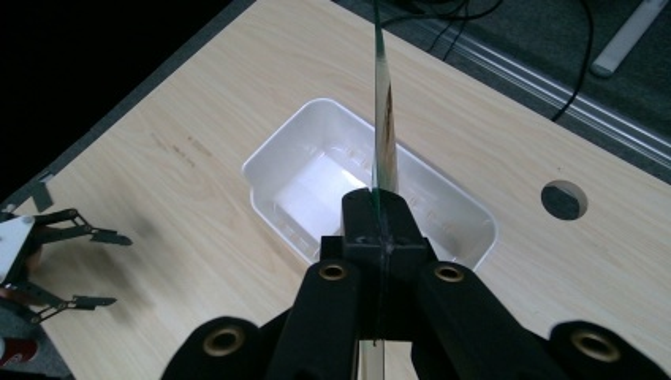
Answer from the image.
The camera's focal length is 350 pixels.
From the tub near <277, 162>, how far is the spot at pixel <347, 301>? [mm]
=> about 343 mm
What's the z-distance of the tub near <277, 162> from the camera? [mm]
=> about 394 mm
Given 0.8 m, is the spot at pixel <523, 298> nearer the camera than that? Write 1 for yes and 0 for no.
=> 1
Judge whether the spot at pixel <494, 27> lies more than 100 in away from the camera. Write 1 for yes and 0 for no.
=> 0
